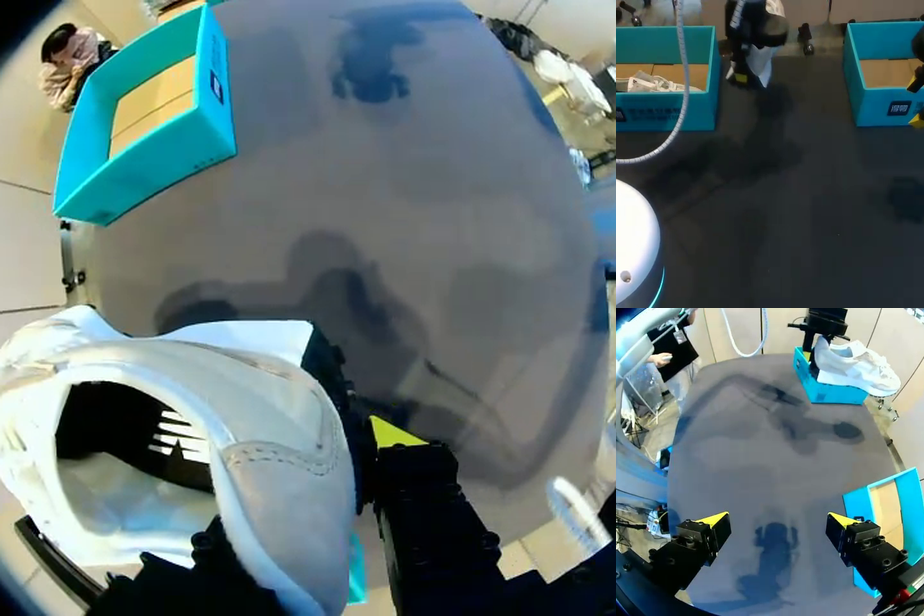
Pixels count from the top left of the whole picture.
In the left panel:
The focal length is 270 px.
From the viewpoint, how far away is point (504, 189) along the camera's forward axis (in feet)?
1.045

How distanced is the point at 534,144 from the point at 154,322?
0.748 meters

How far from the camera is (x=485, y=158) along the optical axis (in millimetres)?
319

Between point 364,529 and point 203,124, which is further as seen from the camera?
point 364,529

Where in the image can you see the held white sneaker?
[247, 436]

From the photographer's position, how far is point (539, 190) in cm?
30.7

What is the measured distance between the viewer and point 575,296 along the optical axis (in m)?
0.308

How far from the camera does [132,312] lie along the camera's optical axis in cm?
40.5

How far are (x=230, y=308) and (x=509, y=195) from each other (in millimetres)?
468

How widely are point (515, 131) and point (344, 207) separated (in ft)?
1.211

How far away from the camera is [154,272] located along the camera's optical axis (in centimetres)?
39.5

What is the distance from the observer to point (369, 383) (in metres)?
0.363

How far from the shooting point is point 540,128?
292mm

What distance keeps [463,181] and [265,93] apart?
1.184ft

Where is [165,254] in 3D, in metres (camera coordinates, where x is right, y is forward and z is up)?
(-0.234, 0.390, 0.085)

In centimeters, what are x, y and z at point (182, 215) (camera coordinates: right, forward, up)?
(-20.3, 38.3, 14.6)

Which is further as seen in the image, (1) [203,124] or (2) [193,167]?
(2) [193,167]
